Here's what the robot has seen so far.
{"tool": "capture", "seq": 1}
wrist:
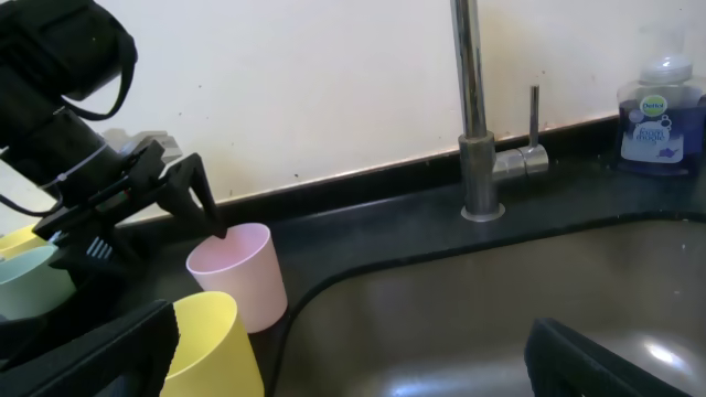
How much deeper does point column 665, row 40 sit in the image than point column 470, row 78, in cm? Roughly 8.2 cm farther from the camera.
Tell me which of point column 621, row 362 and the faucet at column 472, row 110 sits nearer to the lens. Point column 621, row 362 is closer.
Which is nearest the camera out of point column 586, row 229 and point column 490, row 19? Should be point column 586, row 229.
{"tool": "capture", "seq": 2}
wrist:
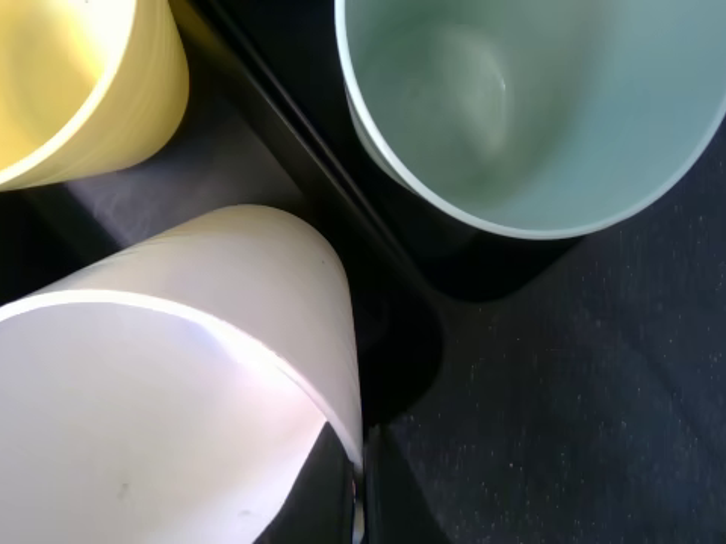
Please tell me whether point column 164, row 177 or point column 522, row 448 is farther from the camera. point column 522, row 448
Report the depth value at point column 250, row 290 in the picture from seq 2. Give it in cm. 8.4 cm, roughly.
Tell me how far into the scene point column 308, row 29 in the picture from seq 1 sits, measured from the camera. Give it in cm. 44.5 cm.
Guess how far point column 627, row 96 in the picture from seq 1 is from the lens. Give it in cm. 45.4 cm, roughly.
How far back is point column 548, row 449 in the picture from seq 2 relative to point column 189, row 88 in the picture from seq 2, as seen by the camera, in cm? I'd say 3.6 cm.
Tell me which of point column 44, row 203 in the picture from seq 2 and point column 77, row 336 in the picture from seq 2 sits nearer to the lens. Looks like point column 77, row 336 in the picture from seq 2.
